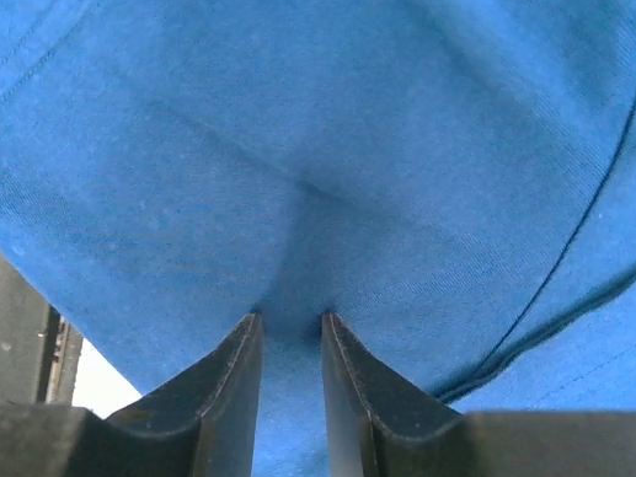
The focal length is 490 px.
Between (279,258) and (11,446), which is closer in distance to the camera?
(11,446)

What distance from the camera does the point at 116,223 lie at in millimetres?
138

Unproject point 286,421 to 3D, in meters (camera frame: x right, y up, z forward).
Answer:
(-0.011, -0.061, 0.160)

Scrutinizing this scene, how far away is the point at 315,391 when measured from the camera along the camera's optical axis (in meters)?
0.155

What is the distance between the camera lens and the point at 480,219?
13.1 centimetres

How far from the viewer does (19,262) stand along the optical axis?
143 mm

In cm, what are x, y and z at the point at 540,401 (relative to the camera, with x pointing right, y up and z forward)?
(6.8, -5.0, 14.9)

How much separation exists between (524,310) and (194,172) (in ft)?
0.331

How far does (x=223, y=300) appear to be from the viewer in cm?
14.6

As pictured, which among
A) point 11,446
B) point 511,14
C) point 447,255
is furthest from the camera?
point 447,255

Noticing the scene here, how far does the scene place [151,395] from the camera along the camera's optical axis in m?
0.080

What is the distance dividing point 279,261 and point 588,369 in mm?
97

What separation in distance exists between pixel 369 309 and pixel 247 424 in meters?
0.051

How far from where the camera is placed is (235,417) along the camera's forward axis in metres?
0.087

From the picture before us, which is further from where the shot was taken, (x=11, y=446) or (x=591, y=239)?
(x=591, y=239)

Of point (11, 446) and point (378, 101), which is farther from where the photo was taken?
point (378, 101)

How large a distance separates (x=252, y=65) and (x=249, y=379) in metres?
0.076

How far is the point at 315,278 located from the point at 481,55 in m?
0.072

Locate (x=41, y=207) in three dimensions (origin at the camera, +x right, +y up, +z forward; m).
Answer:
(-0.080, 0.009, 0.136)

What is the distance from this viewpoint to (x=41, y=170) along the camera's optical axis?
132 millimetres

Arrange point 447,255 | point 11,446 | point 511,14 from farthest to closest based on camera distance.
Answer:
1. point 447,255
2. point 511,14
3. point 11,446

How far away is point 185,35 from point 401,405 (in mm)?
99

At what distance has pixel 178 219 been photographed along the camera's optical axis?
13.7 cm
